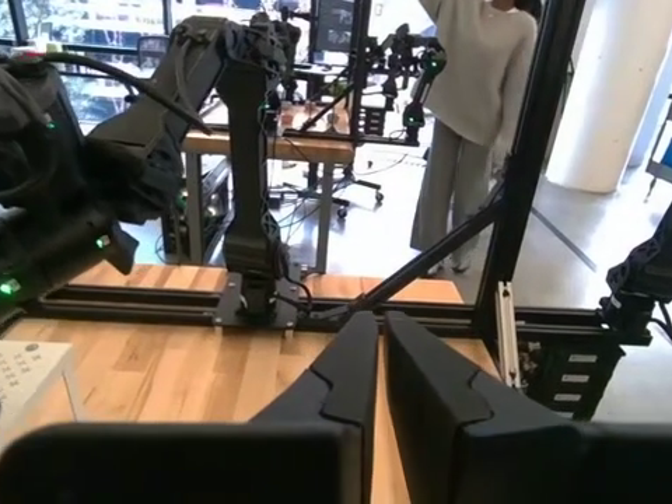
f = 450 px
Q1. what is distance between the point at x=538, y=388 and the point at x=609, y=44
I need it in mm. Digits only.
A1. 4456

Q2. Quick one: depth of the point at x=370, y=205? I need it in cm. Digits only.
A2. 392

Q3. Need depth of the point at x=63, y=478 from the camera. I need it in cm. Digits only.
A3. 4

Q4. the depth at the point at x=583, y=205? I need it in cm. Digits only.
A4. 429

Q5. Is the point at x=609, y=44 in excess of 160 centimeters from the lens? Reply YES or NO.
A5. YES.

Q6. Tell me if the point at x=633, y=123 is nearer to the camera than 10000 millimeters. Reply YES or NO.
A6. YES.

